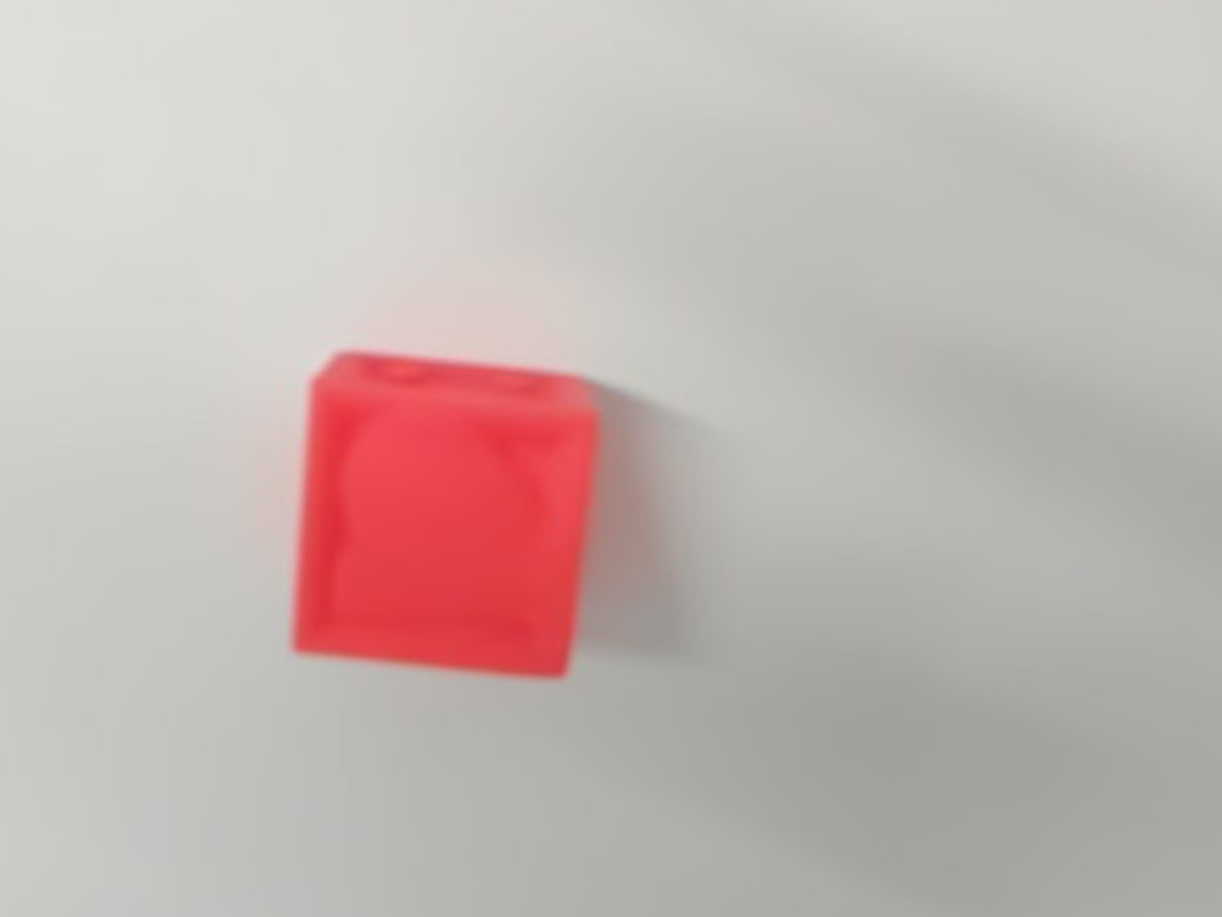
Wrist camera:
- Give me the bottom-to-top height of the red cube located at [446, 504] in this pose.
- approx. 5.3cm
